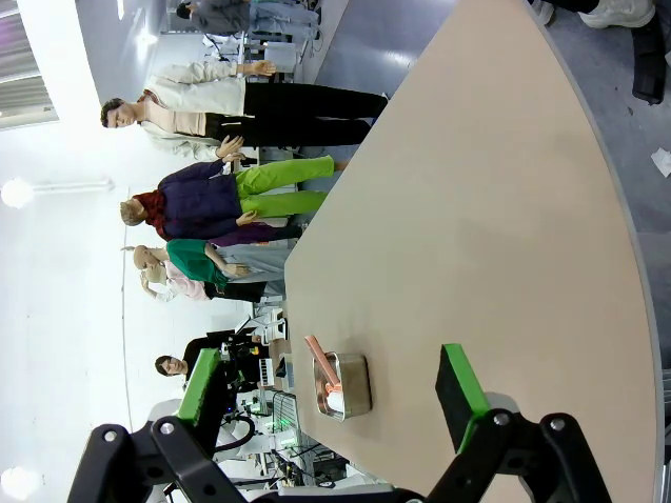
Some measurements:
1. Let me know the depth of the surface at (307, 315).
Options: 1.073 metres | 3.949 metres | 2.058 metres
1.073 metres
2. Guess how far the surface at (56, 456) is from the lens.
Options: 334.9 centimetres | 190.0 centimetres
334.9 centimetres
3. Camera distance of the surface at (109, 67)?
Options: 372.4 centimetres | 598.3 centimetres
372.4 centimetres
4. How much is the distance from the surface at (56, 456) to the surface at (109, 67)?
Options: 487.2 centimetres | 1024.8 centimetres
487.2 centimetres
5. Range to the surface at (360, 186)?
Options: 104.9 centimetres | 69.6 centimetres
69.6 centimetres
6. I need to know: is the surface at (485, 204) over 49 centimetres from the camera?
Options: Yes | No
No
